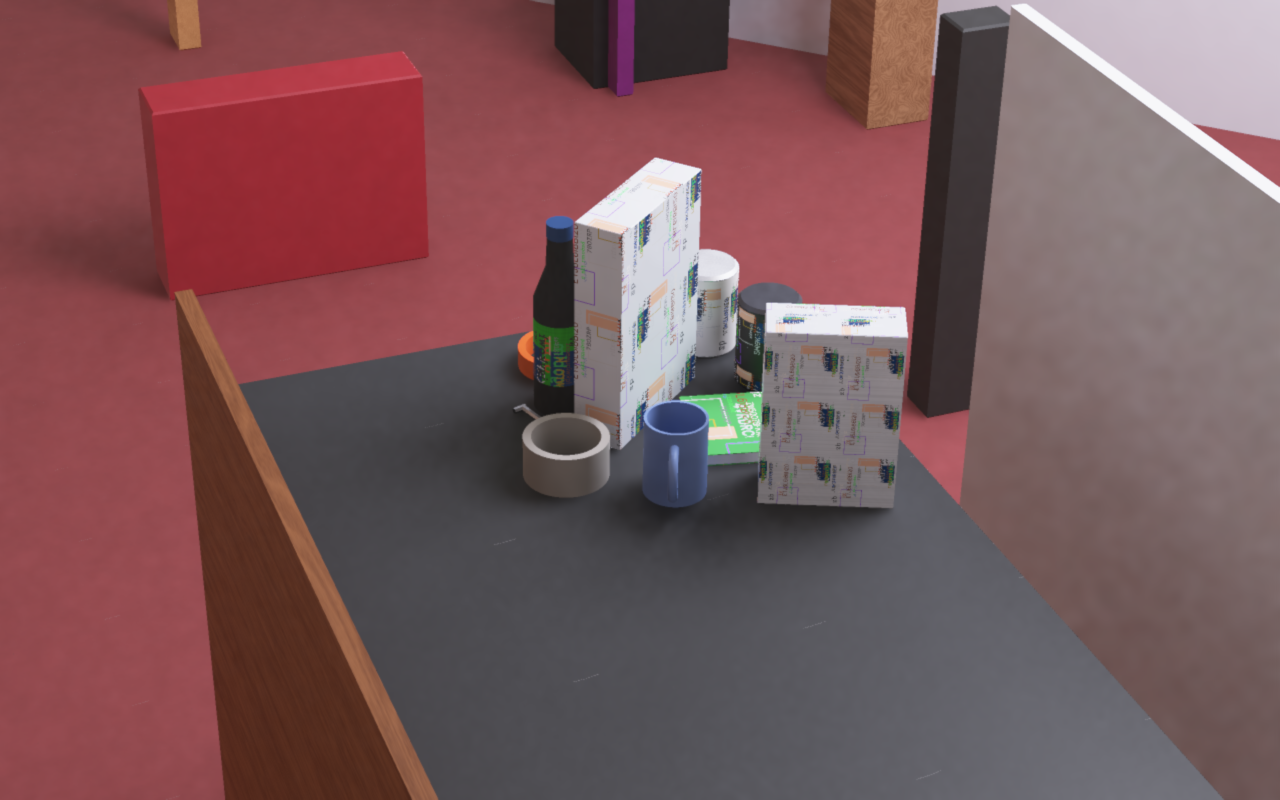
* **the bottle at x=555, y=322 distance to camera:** 2.6 m
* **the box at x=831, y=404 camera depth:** 2.5 m
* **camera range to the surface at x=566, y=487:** 2.5 m
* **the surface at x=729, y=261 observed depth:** 2.8 m
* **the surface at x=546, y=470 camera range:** 2.5 m
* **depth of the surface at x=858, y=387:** 2.5 m
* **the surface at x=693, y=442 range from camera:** 2.5 m
